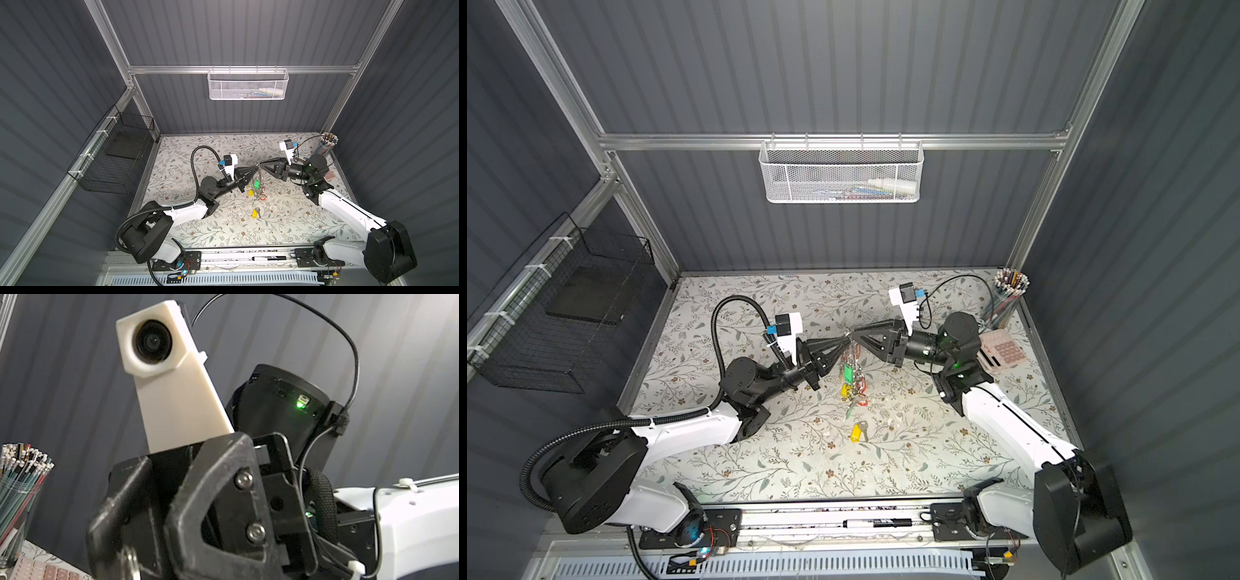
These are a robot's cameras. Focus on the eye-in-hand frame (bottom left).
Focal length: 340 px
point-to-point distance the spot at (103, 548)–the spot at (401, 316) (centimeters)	67.9
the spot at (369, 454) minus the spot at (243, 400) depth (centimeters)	41.8
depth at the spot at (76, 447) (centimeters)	66.6
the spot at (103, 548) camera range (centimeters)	11.1
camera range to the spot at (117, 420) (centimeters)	66.5
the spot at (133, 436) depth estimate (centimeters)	66.8
